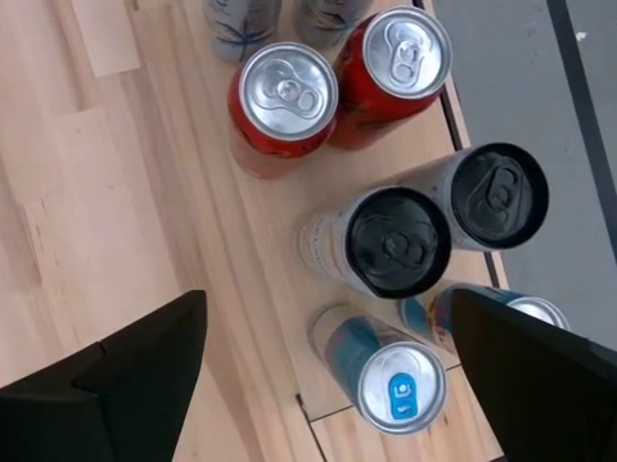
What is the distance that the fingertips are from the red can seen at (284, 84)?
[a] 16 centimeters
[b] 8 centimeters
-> a
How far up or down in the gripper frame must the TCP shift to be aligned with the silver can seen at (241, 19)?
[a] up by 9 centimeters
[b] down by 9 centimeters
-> a
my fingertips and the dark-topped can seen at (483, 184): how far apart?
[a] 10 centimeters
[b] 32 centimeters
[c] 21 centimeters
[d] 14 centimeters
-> d
